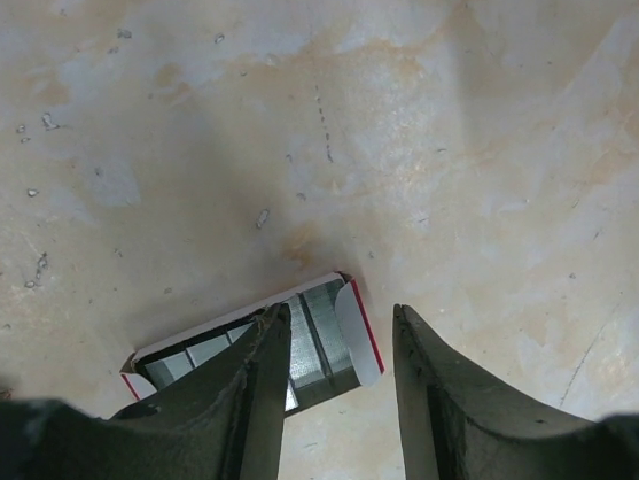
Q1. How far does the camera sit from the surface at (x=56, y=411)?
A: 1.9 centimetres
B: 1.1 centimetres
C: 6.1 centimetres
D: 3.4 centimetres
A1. D: 3.4 centimetres

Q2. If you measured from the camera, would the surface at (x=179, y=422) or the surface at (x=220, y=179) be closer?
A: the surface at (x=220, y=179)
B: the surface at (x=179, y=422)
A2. B: the surface at (x=179, y=422)

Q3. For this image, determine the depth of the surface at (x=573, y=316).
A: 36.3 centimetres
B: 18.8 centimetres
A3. B: 18.8 centimetres

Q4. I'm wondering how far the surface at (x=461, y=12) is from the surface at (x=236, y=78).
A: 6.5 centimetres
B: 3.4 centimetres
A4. A: 6.5 centimetres

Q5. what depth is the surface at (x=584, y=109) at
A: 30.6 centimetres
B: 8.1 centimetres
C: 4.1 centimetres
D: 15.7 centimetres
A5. D: 15.7 centimetres

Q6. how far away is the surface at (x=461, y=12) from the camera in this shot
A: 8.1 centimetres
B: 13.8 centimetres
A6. B: 13.8 centimetres

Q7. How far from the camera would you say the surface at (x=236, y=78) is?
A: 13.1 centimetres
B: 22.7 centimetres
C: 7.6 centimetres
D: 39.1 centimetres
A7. A: 13.1 centimetres

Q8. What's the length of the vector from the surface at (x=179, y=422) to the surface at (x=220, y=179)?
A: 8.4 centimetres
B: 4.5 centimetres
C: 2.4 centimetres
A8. A: 8.4 centimetres

